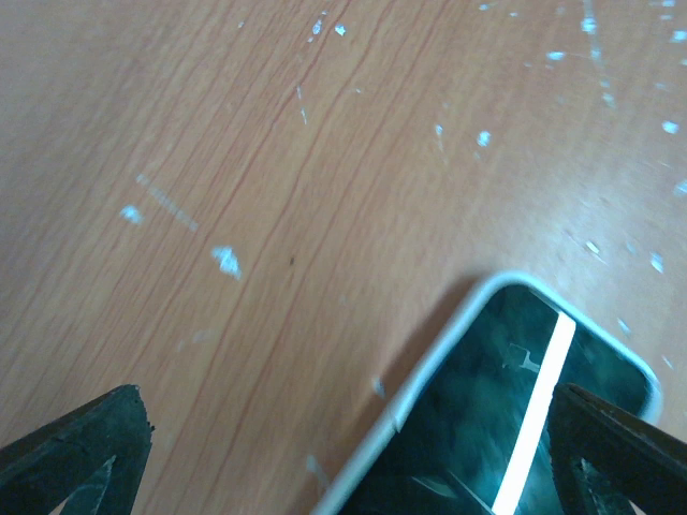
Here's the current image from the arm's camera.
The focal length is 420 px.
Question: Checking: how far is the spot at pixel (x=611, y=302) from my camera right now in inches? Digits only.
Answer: 6.4

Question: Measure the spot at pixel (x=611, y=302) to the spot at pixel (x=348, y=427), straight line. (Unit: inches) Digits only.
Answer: 4.4

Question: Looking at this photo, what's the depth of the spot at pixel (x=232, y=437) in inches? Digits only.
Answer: 5.7

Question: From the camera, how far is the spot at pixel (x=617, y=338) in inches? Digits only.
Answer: 6.3

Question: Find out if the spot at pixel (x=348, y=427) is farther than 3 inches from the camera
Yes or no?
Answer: yes

